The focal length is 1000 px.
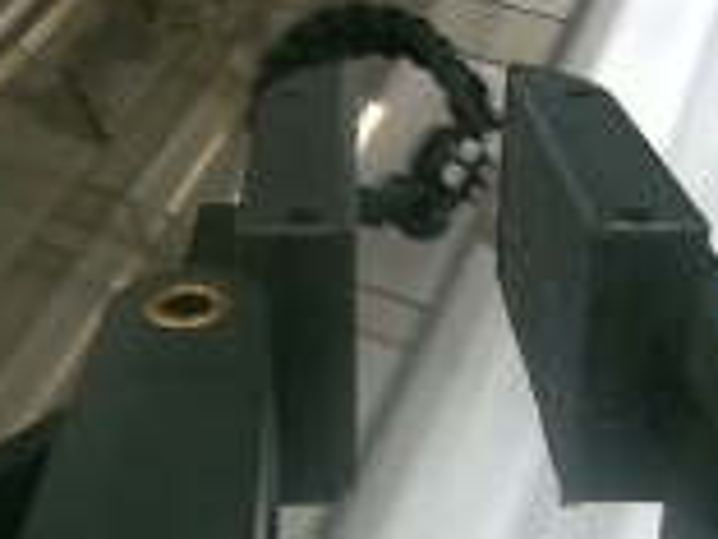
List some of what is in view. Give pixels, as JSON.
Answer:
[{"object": "bracelet", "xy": [365, 43]}]

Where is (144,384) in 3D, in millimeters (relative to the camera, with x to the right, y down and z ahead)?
(-14, 8, 68)

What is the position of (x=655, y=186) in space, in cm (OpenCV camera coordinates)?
(2.5, -0.7, 8.4)

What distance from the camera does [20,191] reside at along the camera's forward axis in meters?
0.157

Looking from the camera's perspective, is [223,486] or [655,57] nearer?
[223,486]

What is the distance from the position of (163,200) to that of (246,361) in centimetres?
12.7

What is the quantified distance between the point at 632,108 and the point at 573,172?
0.174 metres

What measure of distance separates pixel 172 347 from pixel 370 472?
0.142 m

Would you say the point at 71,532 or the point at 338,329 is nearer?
the point at 71,532

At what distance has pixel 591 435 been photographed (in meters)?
0.085

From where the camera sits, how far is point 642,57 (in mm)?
259

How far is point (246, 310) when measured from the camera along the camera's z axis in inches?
2.95

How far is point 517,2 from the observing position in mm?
279

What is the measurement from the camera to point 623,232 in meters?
0.079

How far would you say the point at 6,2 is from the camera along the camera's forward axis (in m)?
0.148

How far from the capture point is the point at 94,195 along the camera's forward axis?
173 mm

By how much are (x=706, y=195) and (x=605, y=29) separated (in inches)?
2.42
